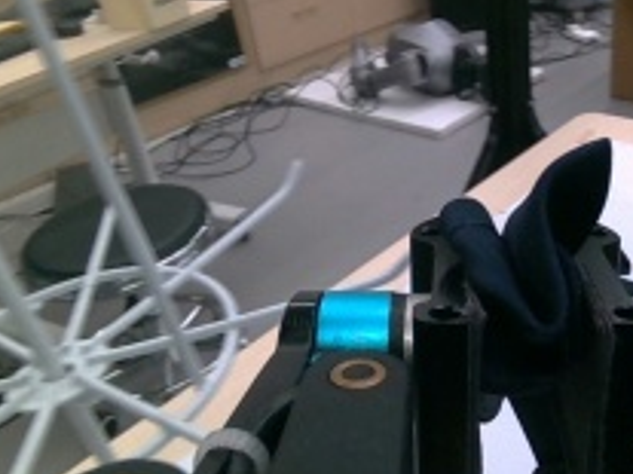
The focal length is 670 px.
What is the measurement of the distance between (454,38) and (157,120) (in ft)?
4.043

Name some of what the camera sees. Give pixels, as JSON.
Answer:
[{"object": "dark bow tie", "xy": [545, 273]}]

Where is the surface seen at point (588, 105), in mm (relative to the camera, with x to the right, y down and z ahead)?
(1024, -500, 2373)

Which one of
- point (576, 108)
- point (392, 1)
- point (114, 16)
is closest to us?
point (114, 16)

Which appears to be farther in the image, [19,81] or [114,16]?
[114,16]

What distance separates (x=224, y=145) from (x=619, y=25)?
1.530m

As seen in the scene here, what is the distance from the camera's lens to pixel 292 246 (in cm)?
191.5

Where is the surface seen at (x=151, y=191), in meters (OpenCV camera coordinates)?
(-0.306, -0.088, 1.351)

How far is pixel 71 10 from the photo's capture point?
1.744 m

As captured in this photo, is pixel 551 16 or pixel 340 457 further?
pixel 551 16

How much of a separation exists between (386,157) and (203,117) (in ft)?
3.239

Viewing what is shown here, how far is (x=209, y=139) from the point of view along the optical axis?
272.9 cm

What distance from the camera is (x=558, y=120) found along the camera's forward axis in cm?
232.2

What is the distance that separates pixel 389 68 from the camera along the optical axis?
2611 millimetres

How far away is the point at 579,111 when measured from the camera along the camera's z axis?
235.5 centimetres

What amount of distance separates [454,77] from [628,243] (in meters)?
2.107

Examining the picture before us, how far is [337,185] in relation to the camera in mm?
2181

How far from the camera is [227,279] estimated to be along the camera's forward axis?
182.6cm
